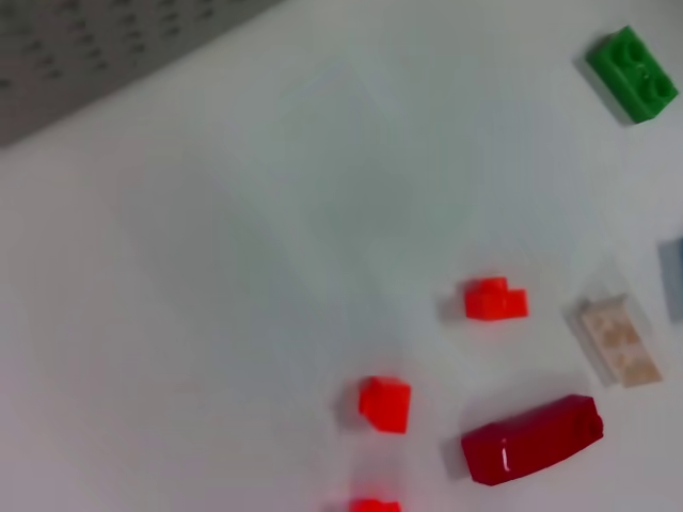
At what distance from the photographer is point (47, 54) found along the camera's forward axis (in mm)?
138

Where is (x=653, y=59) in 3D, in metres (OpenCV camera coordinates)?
(0.111, -0.070, 0.229)

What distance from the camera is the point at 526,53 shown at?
0.757 feet

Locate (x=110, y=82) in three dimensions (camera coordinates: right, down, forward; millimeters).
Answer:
(-61, -49, 179)

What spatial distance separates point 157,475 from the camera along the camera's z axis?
20.2cm

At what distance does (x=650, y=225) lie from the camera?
0.792 ft

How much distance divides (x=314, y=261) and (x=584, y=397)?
107mm

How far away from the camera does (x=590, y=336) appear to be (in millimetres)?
235

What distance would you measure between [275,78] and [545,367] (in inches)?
5.38

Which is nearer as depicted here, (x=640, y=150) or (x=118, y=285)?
(x=118, y=285)

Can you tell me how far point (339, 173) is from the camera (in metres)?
0.215

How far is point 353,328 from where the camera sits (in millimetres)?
216

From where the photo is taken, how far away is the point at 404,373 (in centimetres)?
22.0

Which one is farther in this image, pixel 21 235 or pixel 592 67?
pixel 592 67

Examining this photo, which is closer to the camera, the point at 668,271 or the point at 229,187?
the point at 229,187

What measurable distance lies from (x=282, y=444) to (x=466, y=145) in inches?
4.66

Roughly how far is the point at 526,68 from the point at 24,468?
0.684ft

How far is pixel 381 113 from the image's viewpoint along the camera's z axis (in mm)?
219

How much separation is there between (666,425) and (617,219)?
79mm

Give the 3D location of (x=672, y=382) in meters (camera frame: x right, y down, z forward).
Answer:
(0.125, 0.045, 0.243)

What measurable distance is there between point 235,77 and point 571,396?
0.524 feet
